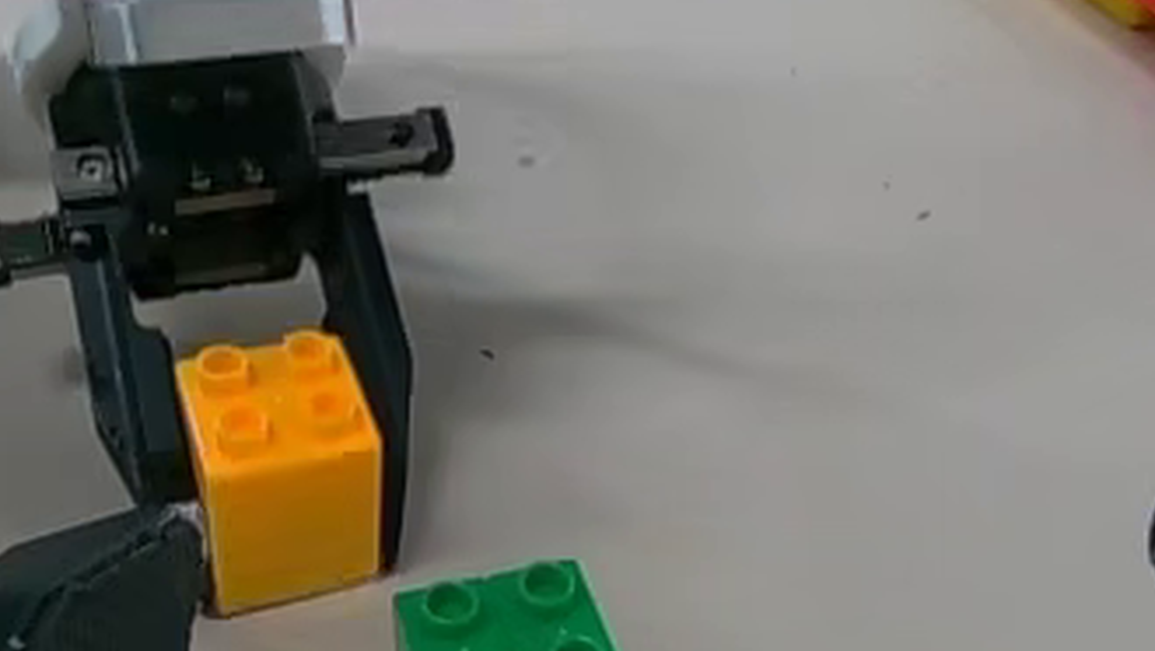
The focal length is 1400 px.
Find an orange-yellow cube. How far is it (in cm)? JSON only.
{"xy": [281, 428], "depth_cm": 24.1}
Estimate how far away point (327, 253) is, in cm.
28.1
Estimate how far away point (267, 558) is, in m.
0.246
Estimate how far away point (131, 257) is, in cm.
26.9
